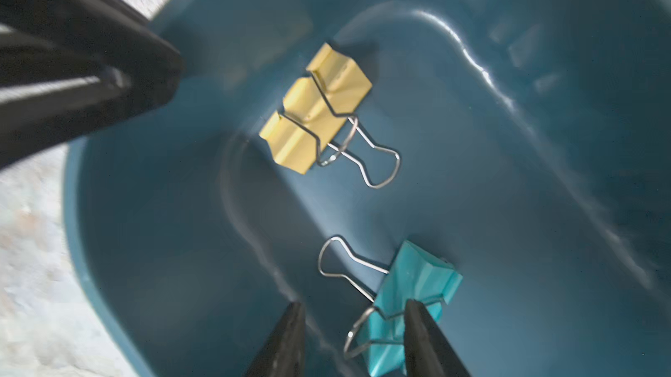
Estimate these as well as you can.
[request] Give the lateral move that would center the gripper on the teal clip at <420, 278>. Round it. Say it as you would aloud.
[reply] Right by three centimetres
